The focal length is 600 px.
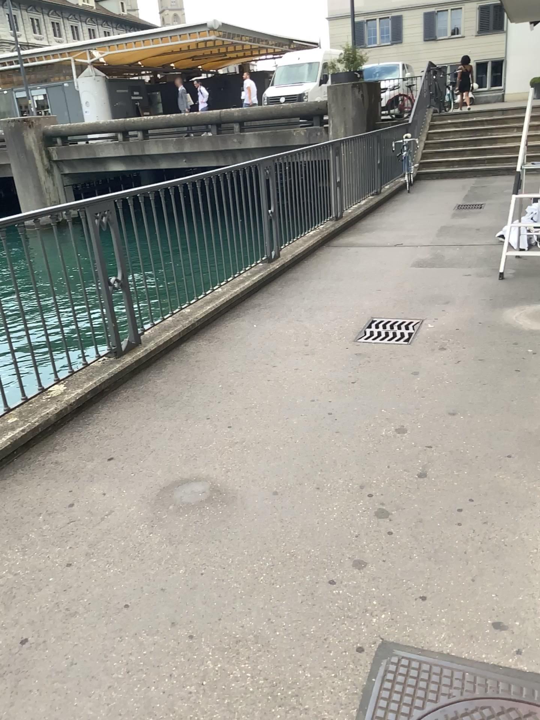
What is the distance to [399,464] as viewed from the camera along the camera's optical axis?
2.72 meters

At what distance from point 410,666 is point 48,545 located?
146 centimetres

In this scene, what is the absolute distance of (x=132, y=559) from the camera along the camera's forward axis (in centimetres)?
226

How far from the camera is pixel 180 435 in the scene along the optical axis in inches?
124

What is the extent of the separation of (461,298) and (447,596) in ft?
11.0

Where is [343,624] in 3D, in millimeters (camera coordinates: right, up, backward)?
(235, -861, -1895)

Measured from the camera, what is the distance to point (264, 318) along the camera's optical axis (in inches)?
193

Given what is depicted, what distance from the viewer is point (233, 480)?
8.88 feet

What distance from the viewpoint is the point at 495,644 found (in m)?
1.78

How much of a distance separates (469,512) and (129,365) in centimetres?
252

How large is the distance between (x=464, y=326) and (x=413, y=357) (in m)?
0.66

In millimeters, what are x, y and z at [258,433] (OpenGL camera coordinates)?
(-52, -420, -3104)

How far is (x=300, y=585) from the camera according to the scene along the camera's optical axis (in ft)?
6.80

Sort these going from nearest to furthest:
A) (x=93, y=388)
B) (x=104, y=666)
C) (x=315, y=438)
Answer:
(x=104, y=666) < (x=315, y=438) < (x=93, y=388)

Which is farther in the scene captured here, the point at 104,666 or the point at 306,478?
the point at 306,478

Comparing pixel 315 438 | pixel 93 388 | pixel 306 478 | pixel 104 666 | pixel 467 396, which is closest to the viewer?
pixel 104 666

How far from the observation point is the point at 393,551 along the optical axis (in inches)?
86.1

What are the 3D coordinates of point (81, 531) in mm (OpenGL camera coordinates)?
(-765, -734, -2449)

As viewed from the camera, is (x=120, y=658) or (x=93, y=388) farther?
(x=93, y=388)

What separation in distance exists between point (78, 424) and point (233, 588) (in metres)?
1.64

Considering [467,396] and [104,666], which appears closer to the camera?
[104,666]

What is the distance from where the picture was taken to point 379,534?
2283 mm

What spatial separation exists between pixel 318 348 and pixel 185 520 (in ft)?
6.47
